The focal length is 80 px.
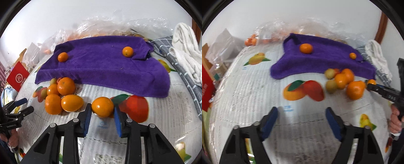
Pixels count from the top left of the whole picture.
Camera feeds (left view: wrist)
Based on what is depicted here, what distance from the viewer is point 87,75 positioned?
151 mm

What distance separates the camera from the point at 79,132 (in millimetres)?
60

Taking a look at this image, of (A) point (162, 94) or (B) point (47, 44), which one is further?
(B) point (47, 44)

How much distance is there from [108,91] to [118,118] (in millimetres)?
74

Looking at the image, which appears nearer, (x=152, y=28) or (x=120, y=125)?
(x=120, y=125)

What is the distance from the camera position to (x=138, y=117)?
0.360ft

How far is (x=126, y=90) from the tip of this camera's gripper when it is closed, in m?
0.05

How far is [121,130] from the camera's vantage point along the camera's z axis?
6.4 cm

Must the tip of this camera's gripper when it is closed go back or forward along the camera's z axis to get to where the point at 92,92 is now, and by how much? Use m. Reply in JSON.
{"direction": "forward", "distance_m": 0.025}

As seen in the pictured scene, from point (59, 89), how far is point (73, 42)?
0.861ft

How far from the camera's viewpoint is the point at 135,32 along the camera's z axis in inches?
9.84

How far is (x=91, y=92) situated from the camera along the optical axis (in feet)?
0.51

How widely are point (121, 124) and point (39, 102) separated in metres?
0.21

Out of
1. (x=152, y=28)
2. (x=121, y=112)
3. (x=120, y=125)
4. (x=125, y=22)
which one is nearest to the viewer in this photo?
(x=120, y=125)

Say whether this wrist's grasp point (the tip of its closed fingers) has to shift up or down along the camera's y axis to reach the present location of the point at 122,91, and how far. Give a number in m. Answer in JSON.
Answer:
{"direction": "up", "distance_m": 0.025}

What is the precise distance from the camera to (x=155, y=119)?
0.10 meters

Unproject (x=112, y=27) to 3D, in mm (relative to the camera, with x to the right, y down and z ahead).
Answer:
(41, -248, 259)

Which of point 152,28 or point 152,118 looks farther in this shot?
point 152,28

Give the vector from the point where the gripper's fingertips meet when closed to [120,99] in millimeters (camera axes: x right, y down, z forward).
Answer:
(31, -12, 7)

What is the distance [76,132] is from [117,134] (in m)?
0.07

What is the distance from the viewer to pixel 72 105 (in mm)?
123

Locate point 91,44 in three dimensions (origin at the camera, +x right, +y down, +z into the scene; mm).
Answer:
(-47, -169, 289)

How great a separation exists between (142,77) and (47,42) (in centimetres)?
49.6

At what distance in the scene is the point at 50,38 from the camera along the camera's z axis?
31.0 cm

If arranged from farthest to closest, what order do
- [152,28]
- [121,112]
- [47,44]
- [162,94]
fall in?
[47,44], [152,28], [162,94], [121,112]

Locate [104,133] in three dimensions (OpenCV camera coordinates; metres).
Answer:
(0.003, 0.074, 0.105)

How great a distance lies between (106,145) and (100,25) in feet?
1.31
